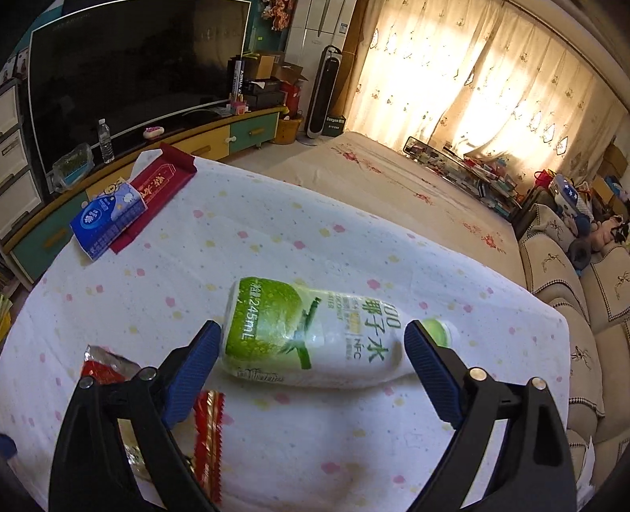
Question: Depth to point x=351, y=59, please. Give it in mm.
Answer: Along the camera's viewing axis, point x=351, y=59 is 1840 millimetres out.

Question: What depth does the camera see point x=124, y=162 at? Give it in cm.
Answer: The camera sees point x=124, y=162 at a depth of 88.1 centimetres.

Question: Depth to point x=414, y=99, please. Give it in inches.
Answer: The z-distance from the camera to point x=414, y=99 is 75.3 inches.

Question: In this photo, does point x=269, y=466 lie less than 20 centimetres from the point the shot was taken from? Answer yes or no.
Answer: Yes

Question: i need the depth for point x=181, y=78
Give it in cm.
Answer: Seen from the camera, point x=181, y=78 lies at a depth of 106.6 centimetres.

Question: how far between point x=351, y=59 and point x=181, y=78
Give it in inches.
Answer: The distance from point x=351, y=59 to point x=181, y=78 is 65.3 inches.

